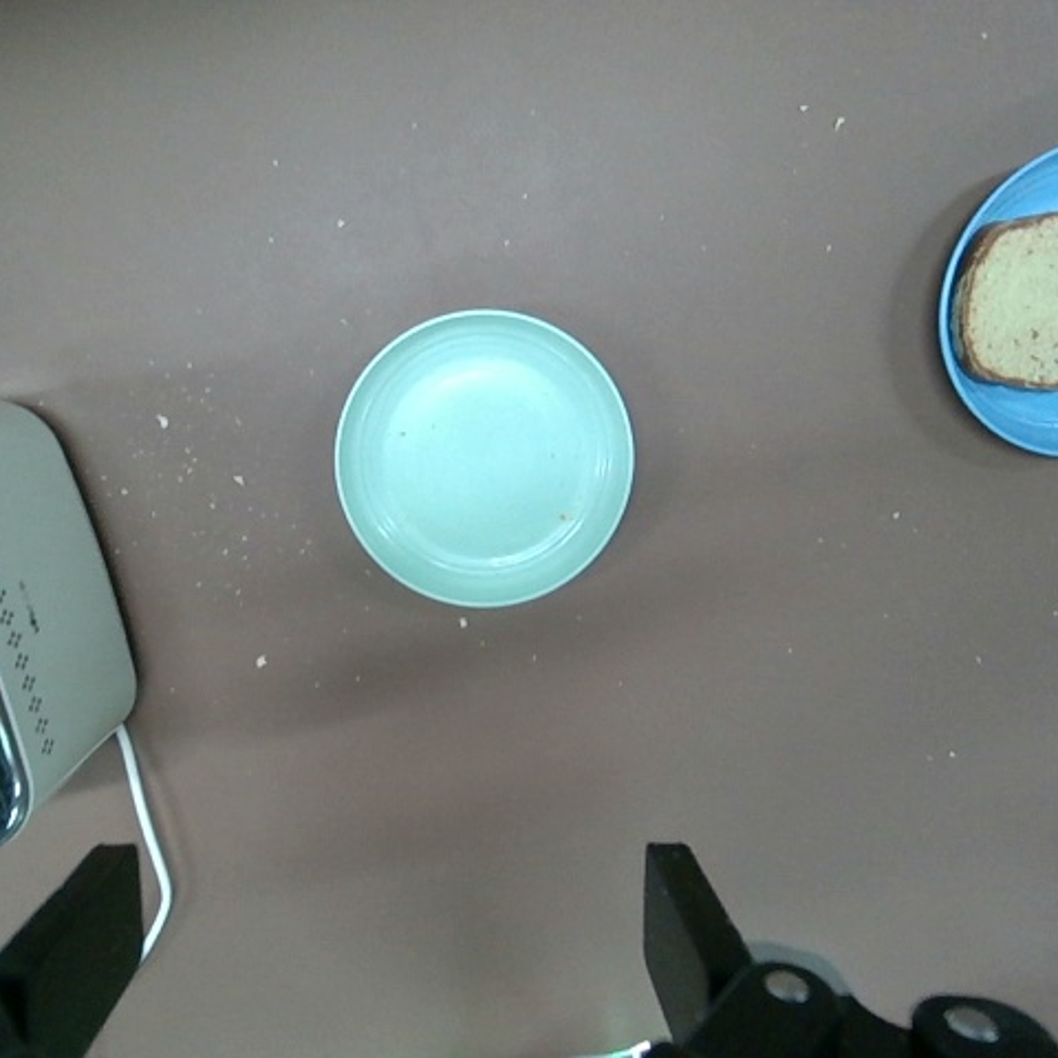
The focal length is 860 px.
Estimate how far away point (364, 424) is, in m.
0.576
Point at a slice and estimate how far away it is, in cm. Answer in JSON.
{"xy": [1052, 287], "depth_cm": 53.4}
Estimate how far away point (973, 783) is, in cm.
63.6
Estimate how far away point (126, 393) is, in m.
0.586
